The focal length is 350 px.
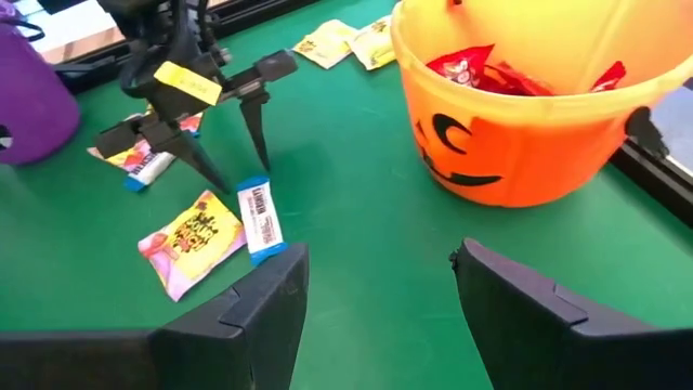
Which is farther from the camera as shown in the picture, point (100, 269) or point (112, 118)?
point (112, 118)

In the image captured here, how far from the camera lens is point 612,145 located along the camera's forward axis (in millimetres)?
216

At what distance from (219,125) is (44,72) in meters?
0.21

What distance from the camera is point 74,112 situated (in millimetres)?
440

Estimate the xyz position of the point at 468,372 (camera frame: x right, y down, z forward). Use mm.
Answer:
(76, 117, 229)

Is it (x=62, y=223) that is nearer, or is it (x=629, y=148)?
(x=629, y=148)

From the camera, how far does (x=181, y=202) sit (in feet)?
1.16

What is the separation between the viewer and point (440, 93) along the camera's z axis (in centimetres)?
19.9

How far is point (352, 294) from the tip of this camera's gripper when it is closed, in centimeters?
17.3

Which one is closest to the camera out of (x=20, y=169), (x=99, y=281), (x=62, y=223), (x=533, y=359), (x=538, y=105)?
(x=533, y=359)

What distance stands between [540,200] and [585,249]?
50 mm

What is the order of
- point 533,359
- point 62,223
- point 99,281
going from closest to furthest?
point 533,359
point 99,281
point 62,223

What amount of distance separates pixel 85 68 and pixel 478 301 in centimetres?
61.8

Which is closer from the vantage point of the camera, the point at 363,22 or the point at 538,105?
the point at 538,105

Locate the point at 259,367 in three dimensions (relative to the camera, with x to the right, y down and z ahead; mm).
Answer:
(-17, 31, 63)

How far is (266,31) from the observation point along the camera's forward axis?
0.52 m

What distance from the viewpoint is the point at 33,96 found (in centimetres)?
38.4

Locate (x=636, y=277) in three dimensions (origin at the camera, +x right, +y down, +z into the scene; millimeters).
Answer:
(200, 59, 245)

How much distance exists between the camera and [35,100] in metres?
0.39

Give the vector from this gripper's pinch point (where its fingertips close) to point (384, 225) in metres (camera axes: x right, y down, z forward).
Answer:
(0.018, 0.008, 0.192)

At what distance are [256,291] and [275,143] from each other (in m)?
0.33

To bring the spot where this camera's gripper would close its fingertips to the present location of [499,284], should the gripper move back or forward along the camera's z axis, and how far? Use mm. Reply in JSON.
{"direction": "back", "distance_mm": 31}

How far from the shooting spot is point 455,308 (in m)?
0.25

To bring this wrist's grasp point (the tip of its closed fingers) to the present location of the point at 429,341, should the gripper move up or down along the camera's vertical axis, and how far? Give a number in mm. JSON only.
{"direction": "down", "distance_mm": 84}

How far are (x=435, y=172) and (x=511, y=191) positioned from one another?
61 millimetres

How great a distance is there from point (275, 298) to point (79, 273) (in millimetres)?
353

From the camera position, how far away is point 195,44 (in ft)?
0.87
